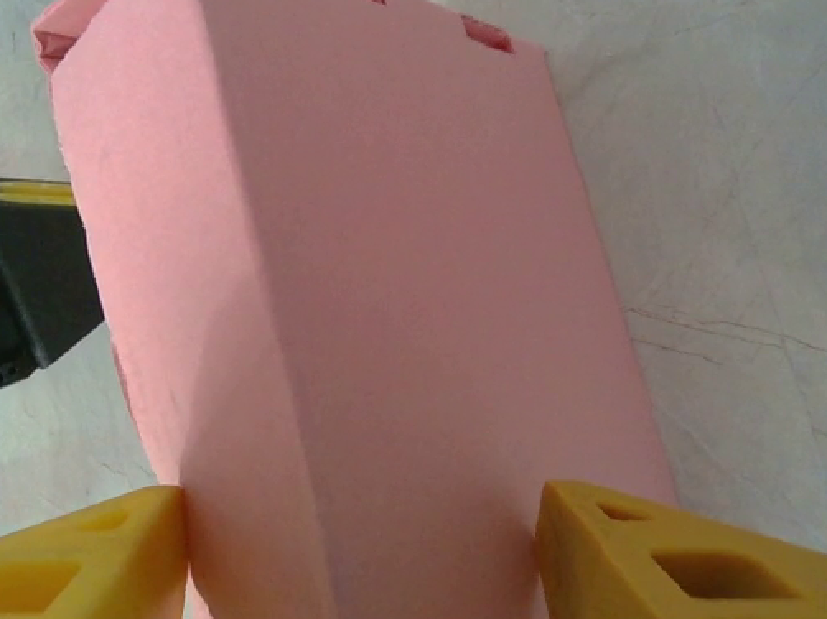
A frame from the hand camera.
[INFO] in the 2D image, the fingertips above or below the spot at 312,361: below
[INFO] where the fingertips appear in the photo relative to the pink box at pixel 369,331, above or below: below
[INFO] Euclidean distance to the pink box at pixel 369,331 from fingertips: 2.9cm
